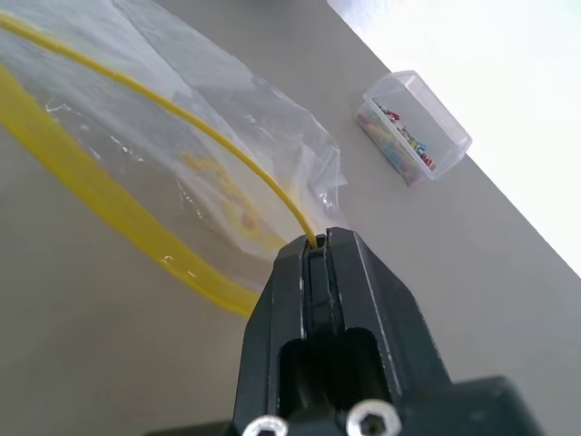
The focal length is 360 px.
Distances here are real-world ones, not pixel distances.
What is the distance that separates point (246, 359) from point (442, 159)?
0.36 m

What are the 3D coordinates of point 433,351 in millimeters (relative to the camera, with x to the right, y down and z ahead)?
(24, 22, 58)

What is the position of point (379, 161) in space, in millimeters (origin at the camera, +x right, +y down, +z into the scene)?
(101, -60, 383)

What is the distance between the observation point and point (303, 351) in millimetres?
63

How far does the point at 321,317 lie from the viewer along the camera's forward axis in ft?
0.22

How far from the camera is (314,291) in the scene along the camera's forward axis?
0.07 metres

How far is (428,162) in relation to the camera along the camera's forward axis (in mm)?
367

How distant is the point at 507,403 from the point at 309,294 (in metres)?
0.04

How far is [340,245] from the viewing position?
78 mm

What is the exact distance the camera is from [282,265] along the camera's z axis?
78mm

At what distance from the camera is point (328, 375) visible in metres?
0.07

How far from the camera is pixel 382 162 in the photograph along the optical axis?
15.18 inches

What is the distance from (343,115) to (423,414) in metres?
0.38

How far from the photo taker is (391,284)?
0.223ft

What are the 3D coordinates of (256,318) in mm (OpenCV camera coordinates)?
(-6, 19, 69)
